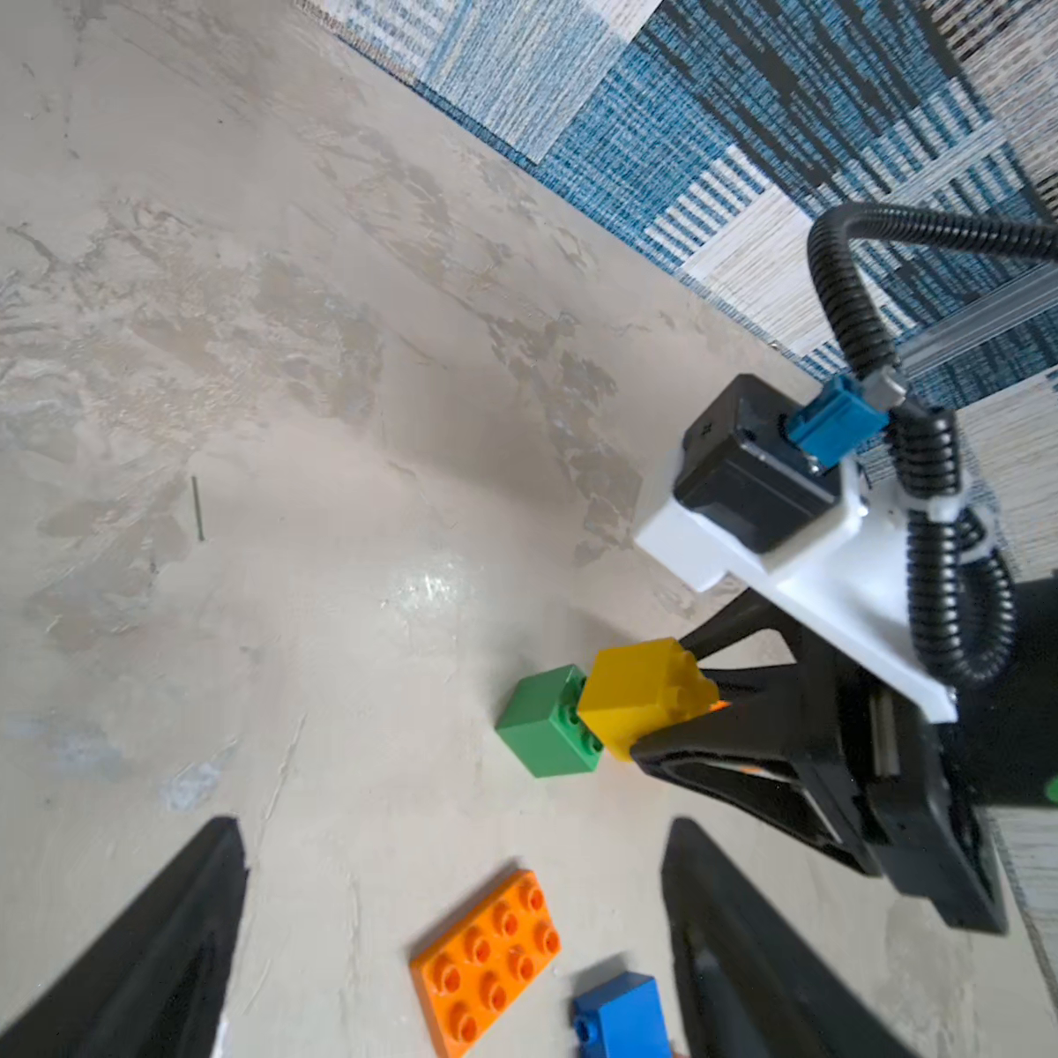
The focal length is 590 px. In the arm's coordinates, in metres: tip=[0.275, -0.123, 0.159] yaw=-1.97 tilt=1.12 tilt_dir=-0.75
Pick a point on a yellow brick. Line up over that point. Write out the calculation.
Yellow brick: pixel (638, 696)
Where the gripper would land: (210, 871)
Gap right in the picture ≈ 0.128 m
Gap up in the picture ≈ 0.055 m
Picture right, in the arm's axes = (cos(yaw), sin(yaw)) = (cos(-1.97), sin(-1.97)) = (-0.389, -0.921)
Picture up, in the arm's axes = (-sin(yaw), cos(yaw)) = (0.921, -0.389)
Move = gap right · picture right + gap up · picture up = 0.128 · (-0.389, -0.921) + 0.055 · (0.921, -0.389) = (0.001, -0.139) m
Goal = tip + move = (0.275, -0.123) + (0.001, -0.139) = (0.276, -0.262) m
Distance to move = √(0.001² + (-0.139)²) = 0.139 m
Lined up before the move (within 0.02 m)? 0.139 ≥ 0.02, so no
